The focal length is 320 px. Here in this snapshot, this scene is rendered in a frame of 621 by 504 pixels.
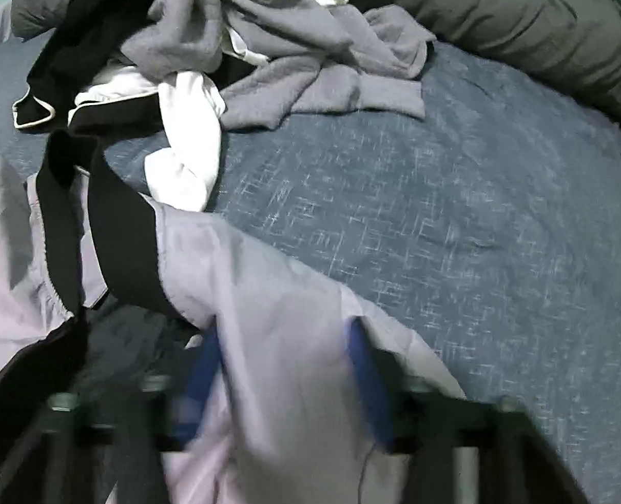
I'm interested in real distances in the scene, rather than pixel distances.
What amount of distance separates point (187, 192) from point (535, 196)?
0.33 meters

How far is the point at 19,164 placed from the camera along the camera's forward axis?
24.1 centimetres

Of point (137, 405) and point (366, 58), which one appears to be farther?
point (366, 58)

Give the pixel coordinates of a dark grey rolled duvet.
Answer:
[568, 46]

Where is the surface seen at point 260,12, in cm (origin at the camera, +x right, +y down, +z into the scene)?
(-4.9, -25.8, 26.7)

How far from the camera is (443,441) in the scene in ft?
0.18

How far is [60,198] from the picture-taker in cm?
19.1

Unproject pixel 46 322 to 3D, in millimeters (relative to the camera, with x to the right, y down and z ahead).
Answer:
(-179, 50, 158)

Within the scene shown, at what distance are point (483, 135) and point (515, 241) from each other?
0.461 feet

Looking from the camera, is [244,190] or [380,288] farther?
[244,190]

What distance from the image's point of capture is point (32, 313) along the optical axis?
15.9cm

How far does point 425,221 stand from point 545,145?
0.25 m

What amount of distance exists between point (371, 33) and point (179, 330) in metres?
0.37

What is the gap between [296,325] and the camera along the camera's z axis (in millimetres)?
118

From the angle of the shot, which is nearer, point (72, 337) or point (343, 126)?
point (72, 337)

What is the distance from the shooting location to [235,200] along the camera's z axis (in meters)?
0.23

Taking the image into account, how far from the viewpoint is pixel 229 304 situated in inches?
4.30

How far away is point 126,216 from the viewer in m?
0.14
